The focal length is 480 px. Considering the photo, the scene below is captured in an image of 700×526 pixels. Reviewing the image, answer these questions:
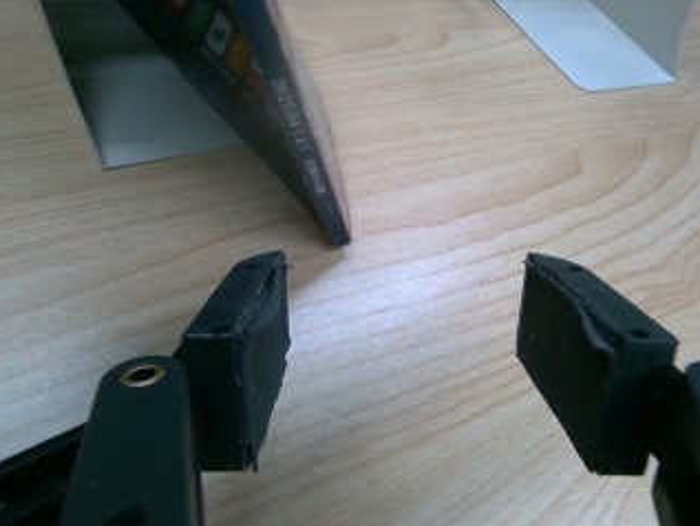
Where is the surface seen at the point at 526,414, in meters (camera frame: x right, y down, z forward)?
(0.053, 0.045, 0.141)

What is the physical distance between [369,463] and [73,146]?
136mm

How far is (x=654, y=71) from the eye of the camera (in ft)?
0.952

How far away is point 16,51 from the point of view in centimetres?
17.6

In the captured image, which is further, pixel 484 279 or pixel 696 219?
pixel 696 219

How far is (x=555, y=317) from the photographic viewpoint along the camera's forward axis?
87 millimetres

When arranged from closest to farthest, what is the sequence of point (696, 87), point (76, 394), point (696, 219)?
point (76, 394) < point (696, 219) < point (696, 87)

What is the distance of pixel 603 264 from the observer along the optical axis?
0.607ft

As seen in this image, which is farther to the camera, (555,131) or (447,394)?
(555,131)

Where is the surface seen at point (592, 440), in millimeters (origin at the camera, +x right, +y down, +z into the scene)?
(38, 28, 75)

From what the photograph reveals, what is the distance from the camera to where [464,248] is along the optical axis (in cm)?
17.3

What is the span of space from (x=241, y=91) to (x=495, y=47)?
158mm

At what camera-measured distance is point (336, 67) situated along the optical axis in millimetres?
217

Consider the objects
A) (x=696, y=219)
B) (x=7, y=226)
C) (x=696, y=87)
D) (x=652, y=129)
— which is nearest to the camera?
(x=7, y=226)

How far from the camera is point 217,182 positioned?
16.4 cm

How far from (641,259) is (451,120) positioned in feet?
0.324

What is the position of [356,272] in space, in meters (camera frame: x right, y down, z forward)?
(0.002, 0.003, 0.156)

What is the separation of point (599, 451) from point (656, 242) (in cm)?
16.1

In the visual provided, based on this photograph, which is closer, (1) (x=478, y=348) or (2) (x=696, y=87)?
(1) (x=478, y=348)

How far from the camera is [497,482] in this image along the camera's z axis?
128 mm

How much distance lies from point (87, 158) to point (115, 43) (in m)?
0.063

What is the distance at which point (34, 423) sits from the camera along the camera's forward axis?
111 mm

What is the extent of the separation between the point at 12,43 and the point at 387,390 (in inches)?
7.25
